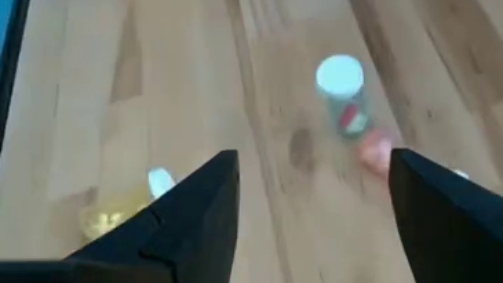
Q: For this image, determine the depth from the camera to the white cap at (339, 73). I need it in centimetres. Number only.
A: 25.4
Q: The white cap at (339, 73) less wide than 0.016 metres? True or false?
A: false
